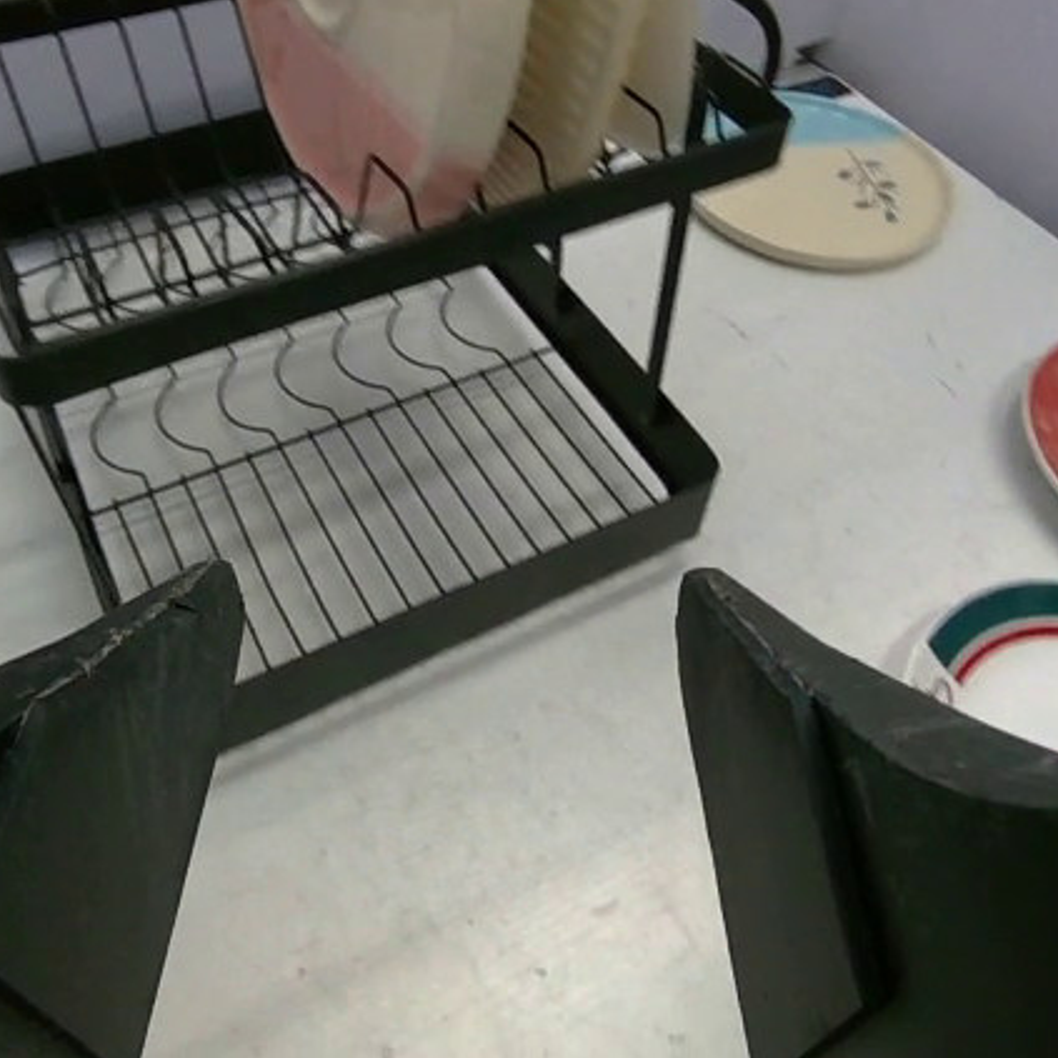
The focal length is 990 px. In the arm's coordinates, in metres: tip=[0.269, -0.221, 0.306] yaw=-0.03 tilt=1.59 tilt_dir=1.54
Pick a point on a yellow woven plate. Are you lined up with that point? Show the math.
Yellow woven plate: at (584, 6)
Spot straight below the gripper: (419, 1021)
Gap right in the image ≈ 0.029 m
Gap up in the image ≈ 0.187 m
Image right, in the arm's axes = (cos(yaw), sin(yaw)) = (cos(-0.03), sin(-0.03)) = (1.000, -0.030)
Image up, in the arm's axes = (-sin(yaw), cos(yaw)) = (0.030, 1.000)
Move = gap right · image right + gap up · image up = 0.029 · (1.000, -0.030) + 0.187 · (0.030, 1.000) = (0.035, 0.186) m
Target = tip + move = (0.269, -0.221) + (0.035, 0.186) = (0.304, -0.035) m
Distance to move = √(0.035² + 0.186²) = 0.189 m
Lined up (within 0.02 m)? 0.189 ≥ 0.02, so no
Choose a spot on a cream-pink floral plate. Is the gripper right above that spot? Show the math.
Cream-pink floral plate: at (368, 16)
Spot straight below the gripper: (419, 1021)
Gap right in the image ≈ -0.031 m
Gap up in the image ≈ 0.210 m
Image right, in the arm's axes = (cos(yaw), sin(yaw)) = (cos(-0.03), sin(-0.03)) = (1.000, -0.030)
Image up, in the arm's axes = (-sin(yaw), cos(yaw)) = (0.030, 1.000)
Move = gap right · image right + gap up · image up = -0.031 · (1.000, -0.030) + 0.210 · (0.030, 1.000) = (-0.025, 0.211) m
Target = tip + move = (0.269, -0.221) + (-0.025, 0.211) = (0.244, -0.010) m
Distance to move = √((-0.025)² + 0.211²) = 0.212 m
Lined up (within 0.02 m)? 0.212 ≥ 0.02, so no
